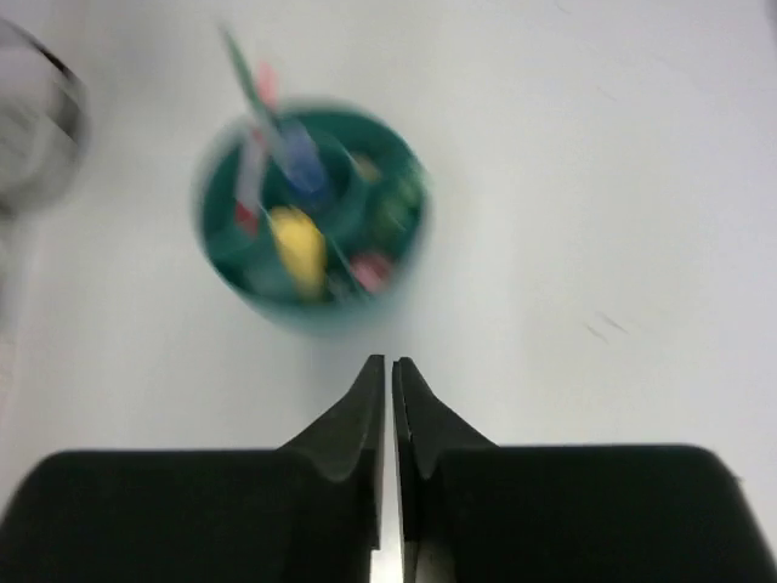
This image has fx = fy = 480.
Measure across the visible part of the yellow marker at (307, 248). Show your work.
Physical size ≈ 2.7 cm
Edges: (280, 258), (324, 243)
Size in the image = √((324 − 280)² + (258 − 243)²) = 46 px
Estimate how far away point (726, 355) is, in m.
0.394
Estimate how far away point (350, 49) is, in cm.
45.2
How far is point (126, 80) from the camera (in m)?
0.430
